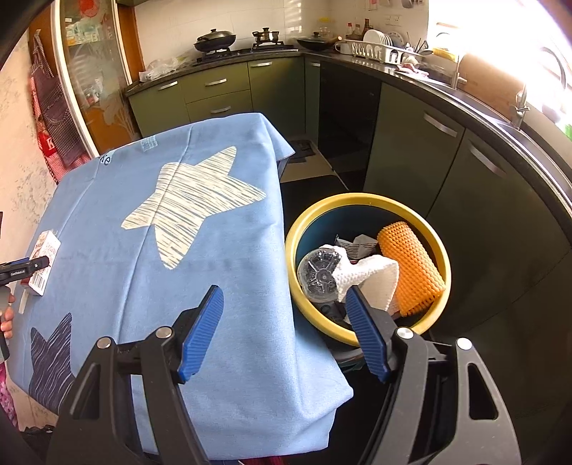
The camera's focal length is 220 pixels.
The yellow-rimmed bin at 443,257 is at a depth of 24.6 centimetres.
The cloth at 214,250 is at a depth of 22.4 centimetres.
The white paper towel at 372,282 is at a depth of 23.8 centimetres.
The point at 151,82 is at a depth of 100.7 centimetres.
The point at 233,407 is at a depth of 12.8 centimetres.
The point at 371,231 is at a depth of 35.5 centimetres.
